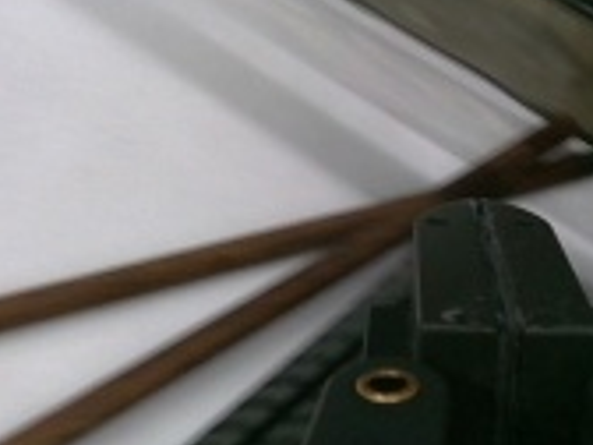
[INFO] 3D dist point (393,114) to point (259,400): 6.1cm
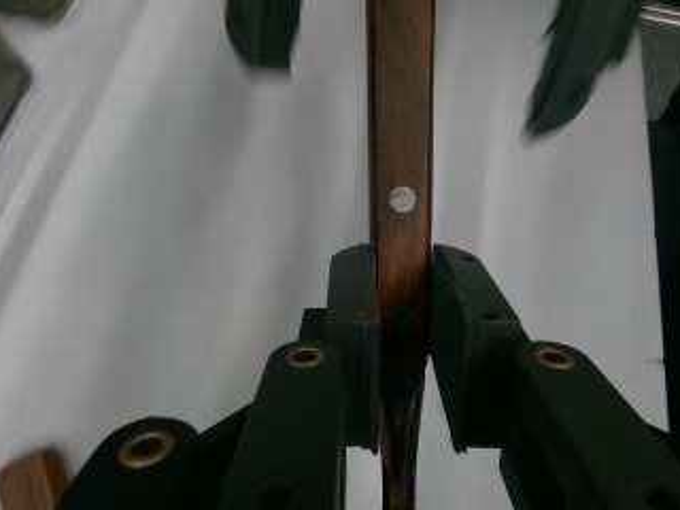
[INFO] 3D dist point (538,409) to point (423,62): 6.4cm
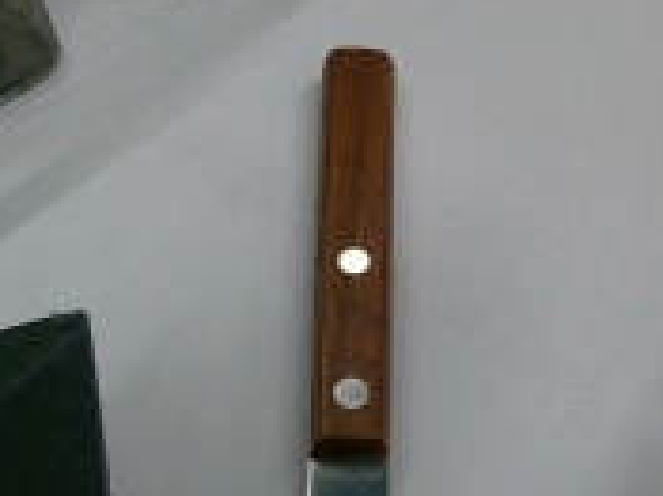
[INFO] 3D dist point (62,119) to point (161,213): 3.7cm
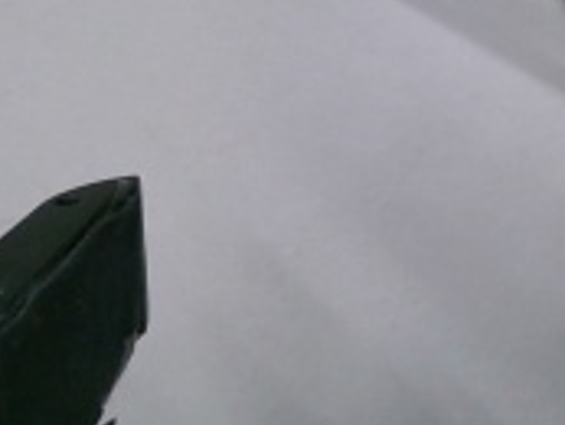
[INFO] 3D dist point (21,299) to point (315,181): 11.3cm
